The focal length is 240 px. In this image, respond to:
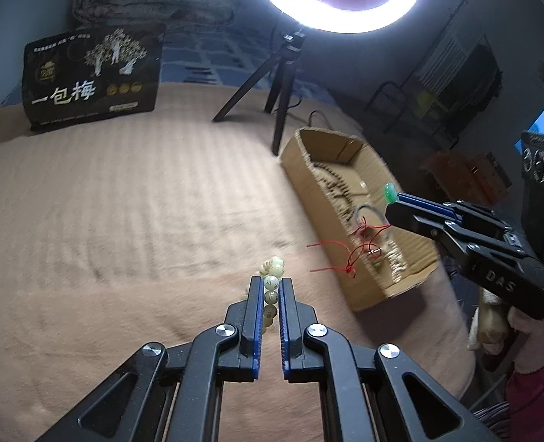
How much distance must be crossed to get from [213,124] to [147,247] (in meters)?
0.243

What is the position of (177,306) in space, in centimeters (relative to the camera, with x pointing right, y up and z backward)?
(-8.7, -7.8, -19.4)

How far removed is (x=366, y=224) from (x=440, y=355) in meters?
0.273

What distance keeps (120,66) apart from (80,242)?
25.7 cm

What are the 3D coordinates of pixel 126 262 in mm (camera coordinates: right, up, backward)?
(-142, -40, -196)

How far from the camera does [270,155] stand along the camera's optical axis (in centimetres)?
36.8

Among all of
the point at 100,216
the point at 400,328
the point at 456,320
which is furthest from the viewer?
the point at 456,320

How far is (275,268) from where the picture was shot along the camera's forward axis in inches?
5.00

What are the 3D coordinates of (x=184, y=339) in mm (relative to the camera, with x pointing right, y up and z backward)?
(-77, -105, -180)

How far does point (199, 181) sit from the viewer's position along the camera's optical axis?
0.284 m

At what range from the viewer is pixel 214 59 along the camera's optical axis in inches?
22.36

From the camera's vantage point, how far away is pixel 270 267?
0.420 feet

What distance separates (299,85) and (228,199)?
0.558 metres

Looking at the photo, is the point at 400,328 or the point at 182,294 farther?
the point at 400,328

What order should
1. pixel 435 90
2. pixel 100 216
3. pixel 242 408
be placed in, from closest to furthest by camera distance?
pixel 242 408 < pixel 100 216 < pixel 435 90

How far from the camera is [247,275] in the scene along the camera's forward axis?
0.240 meters

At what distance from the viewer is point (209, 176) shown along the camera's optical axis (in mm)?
294

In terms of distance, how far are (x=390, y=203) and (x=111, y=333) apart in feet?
0.825

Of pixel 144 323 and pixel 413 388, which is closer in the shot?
pixel 413 388

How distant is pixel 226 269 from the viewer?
0.769 ft

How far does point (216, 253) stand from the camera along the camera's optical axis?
0.240 m

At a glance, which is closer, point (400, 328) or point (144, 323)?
point (144, 323)

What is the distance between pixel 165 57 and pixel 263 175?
0.501 metres
